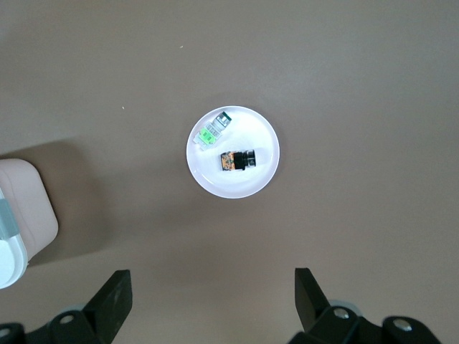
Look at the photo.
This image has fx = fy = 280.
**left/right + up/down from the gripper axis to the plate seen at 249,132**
Shift 2.0 inches right and 3.7 inches up.

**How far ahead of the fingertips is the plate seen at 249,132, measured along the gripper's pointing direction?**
15.7 inches forward.

